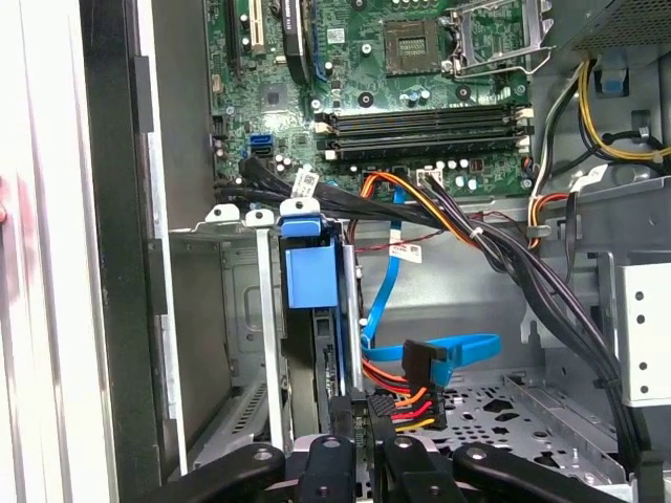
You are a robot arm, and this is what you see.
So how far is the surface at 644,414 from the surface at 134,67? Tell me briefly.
approx 11.4 inches
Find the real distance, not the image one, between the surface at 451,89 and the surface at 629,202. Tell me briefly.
Straight line: 6.2 inches.
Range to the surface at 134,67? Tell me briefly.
Looks like 6.7 inches.
